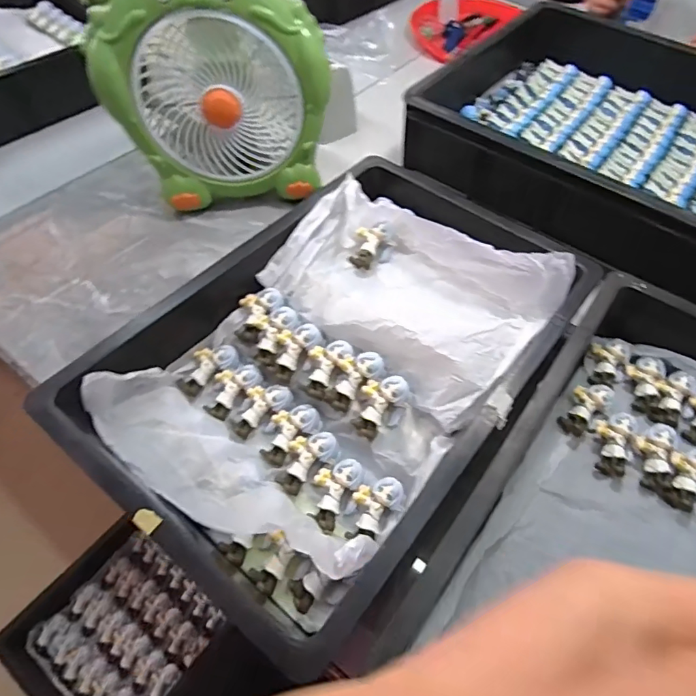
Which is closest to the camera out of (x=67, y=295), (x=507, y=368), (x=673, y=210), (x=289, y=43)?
(x=507, y=368)

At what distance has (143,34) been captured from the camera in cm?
51.2

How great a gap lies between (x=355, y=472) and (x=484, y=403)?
128mm

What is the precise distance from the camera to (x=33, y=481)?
6.075ft

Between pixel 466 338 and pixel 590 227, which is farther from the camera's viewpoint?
pixel 590 227

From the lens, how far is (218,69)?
565 mm

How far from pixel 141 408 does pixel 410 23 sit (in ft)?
3.036

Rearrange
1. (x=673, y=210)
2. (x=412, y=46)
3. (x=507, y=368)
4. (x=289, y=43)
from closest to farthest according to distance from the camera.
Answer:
(x=507, y=368) → (x=673, y=210) → (x=289, y=43) → (x=412, y=46)

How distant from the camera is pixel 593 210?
1.734 feet

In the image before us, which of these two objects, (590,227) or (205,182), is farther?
(205,182)

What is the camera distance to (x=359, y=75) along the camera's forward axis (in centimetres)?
87.3

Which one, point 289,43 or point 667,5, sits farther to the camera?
point 667,5

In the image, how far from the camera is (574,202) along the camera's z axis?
1.760 feet

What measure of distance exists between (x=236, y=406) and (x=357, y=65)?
0.720 m

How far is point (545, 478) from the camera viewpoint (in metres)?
0.414

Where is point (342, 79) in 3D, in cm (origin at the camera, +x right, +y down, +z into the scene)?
(-0.5, -40.2, 70.9)

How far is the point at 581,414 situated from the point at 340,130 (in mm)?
585

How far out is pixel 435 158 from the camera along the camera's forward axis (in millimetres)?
634

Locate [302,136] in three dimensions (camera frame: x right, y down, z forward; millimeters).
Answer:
(-54, -266, 601)

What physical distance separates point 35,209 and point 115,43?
0.303 metres

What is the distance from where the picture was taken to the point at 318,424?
44.8cm

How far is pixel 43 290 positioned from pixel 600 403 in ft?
2.114

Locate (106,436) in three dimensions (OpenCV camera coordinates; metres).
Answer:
(-0.199, 0.075, 0.410)
